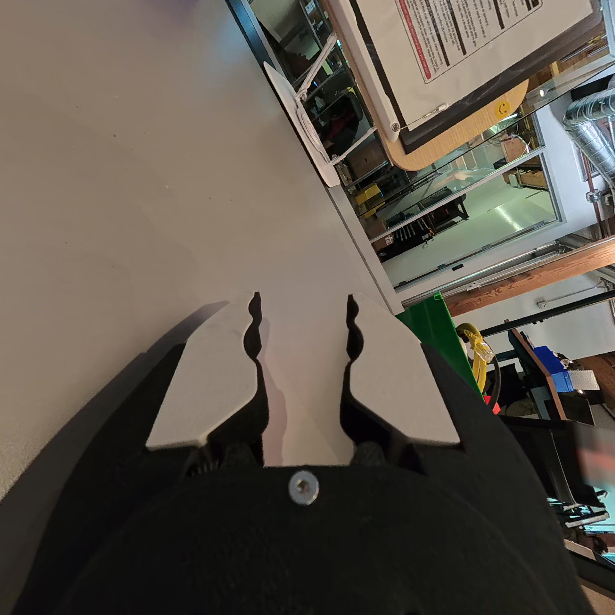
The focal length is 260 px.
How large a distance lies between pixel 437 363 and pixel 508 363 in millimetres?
5698

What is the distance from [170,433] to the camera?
6.4 cm

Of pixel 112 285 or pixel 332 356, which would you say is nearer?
pixel 112 285

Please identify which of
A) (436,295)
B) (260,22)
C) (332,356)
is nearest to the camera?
(332,356)

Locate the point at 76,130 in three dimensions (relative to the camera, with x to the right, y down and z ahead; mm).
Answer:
(-105, -80, 117)

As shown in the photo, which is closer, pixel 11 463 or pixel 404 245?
pixel 11 463

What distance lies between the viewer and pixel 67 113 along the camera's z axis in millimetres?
116

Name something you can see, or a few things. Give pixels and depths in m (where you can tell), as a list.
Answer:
- yellow cable [479,359]
- bare white table [133,166]: 0.136 m
- green bin wall [429,329]: 0.321 m
- printed sheet [466,50]: 0.387 m

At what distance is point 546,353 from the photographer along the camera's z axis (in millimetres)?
1939

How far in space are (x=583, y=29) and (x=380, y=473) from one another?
66.3 cm

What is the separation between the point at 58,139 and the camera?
10.8 cm

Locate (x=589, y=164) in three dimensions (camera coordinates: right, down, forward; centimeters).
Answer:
(325.2, -165.5, 297.9)

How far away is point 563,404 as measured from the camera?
1.99 metres

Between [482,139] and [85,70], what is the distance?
4.98 m

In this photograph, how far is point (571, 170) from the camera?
3.05 m

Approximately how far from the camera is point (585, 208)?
125.18 inches

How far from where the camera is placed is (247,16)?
0.47 metres

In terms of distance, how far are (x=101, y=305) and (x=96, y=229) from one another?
3.4 cm
